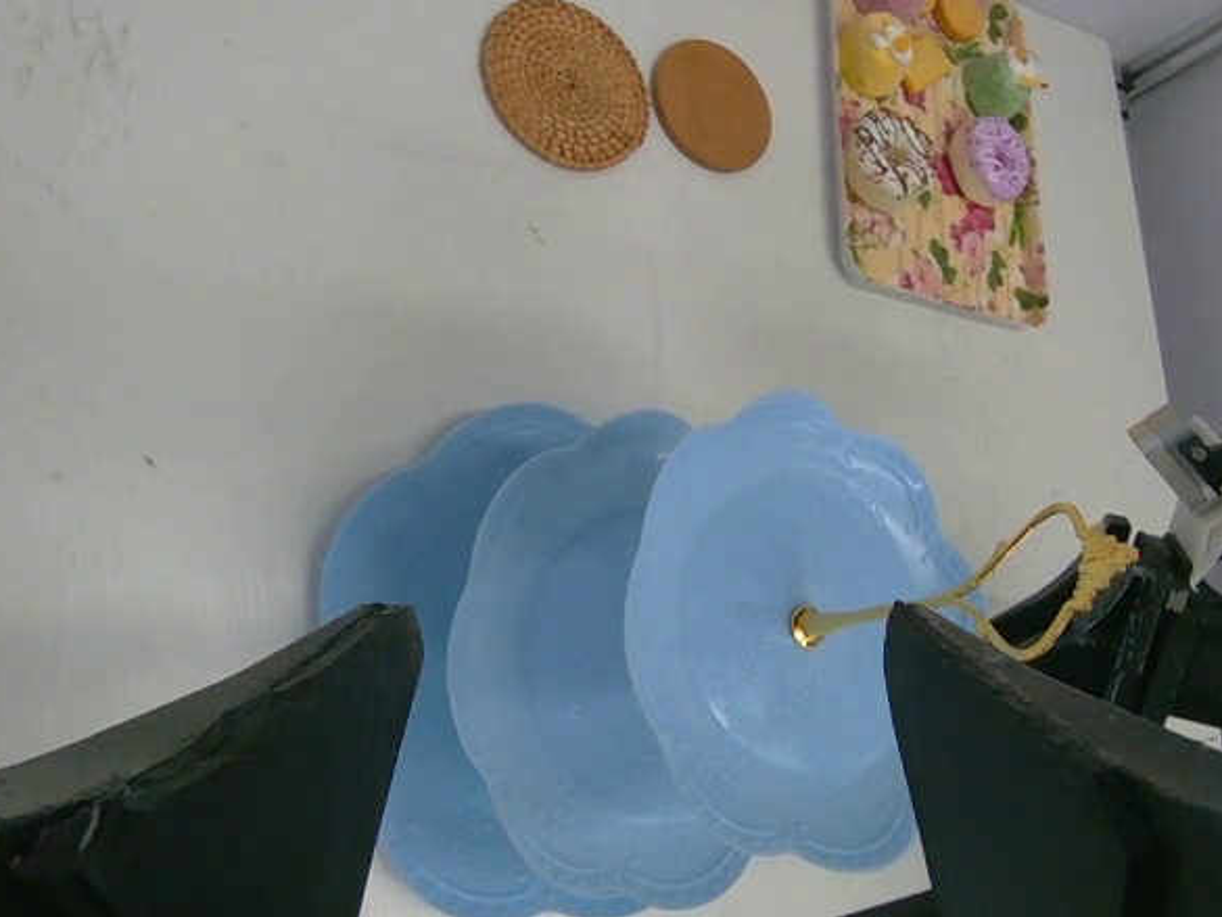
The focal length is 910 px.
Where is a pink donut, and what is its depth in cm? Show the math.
Location: (989, 151)
Edges: (978, 120), (1005, 203)
Size in pixels = √((1005 - 978)² + (203 - 120)²) = 87 px
Actual size ≈ 6.6 cm
Distance = focal length × actual size / size in pixels = 910 × 6.6 / 87 = 69.0 cm
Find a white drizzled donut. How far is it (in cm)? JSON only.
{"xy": [890, 176], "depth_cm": 64.5}
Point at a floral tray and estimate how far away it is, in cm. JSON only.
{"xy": [951, 255], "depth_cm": 67.1}
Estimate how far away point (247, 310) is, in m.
0.415
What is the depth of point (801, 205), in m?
0.604
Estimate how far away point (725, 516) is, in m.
0.286
